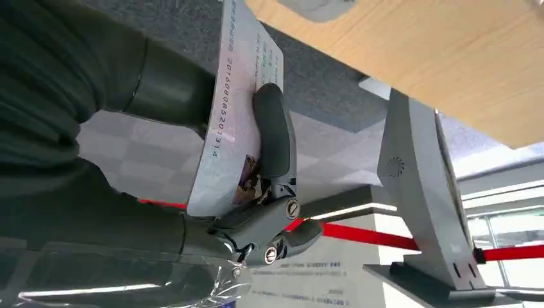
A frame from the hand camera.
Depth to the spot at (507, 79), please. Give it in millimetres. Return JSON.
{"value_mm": 285}
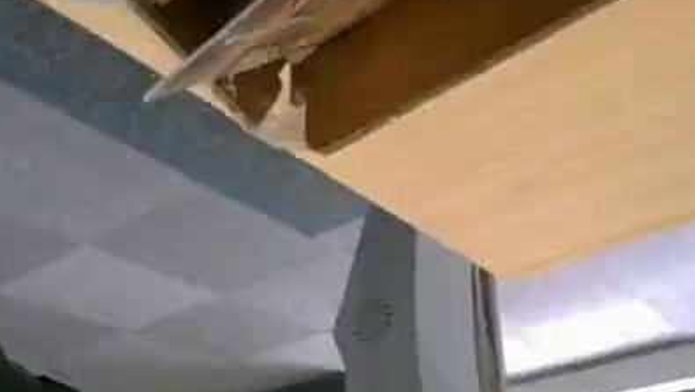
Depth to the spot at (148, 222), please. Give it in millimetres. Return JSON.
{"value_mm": 2198}
